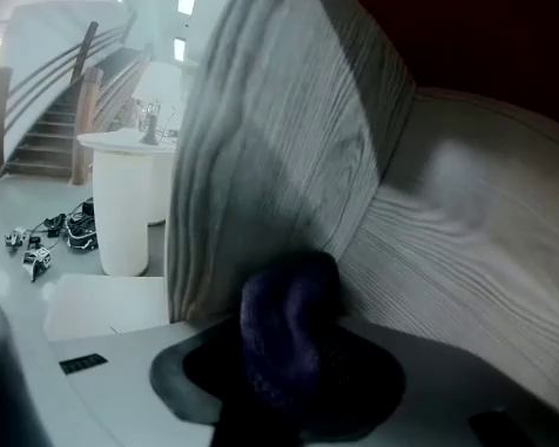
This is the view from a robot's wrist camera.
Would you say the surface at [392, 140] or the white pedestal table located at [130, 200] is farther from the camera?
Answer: The white pedestal table located at [130, 200] is further away.
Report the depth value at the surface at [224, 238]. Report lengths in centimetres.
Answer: Its depth is about 8 centimetres.
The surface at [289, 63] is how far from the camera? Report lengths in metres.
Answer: The camera is 0.06 metres from the surface at [289, 63].
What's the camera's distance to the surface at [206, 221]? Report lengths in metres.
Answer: That's 0.07 metres.
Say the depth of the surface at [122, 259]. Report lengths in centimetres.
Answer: It's about 78 centimetres away.
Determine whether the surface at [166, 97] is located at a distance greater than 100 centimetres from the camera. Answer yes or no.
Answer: No
